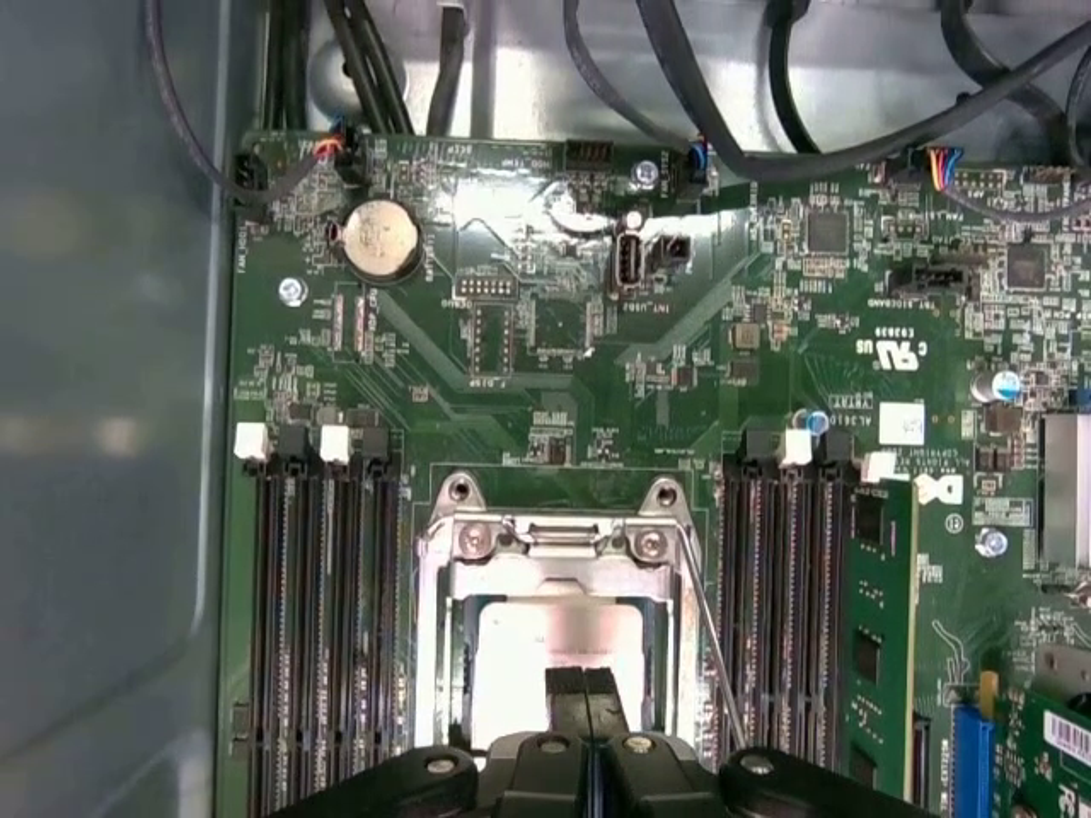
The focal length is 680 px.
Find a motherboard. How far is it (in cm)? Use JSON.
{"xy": [539, 370], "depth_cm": 18.4}
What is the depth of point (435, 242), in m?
0.183
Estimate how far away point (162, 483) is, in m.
0.154
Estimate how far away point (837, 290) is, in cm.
18.7
